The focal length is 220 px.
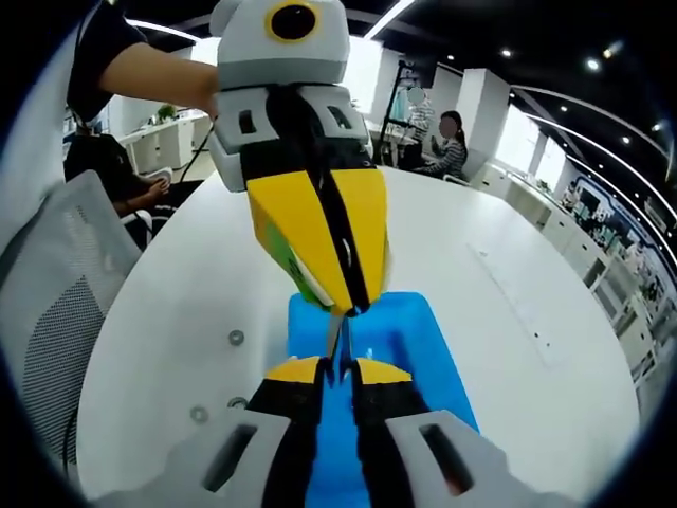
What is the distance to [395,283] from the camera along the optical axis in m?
0.283

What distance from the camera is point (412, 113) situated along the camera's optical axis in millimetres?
1574

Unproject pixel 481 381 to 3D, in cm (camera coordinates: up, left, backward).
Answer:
(-13.4, -15.5, -18.1)

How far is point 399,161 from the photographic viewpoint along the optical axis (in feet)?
7.223

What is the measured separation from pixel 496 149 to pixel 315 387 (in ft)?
16.612

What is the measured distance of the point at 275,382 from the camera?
0.078m

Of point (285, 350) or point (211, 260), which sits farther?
point (211, 260)

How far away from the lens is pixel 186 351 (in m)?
0.159

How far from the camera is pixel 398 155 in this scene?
7.001ft

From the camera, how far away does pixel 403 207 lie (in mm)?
478

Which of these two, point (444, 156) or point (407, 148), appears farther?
point (407, 148)

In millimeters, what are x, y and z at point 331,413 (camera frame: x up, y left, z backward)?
(-123, 6, -147)

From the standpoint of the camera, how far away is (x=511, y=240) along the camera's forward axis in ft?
1.591

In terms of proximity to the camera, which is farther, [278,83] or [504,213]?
[504,213]

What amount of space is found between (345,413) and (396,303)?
108 mm

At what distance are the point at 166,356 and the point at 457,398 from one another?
251 millimetres

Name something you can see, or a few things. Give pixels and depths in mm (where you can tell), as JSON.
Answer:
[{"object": "blue container", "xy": [408, 338], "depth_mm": 202}, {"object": "tweezers", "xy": [339, 340]}]

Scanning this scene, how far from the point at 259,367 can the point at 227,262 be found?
145 millimetres
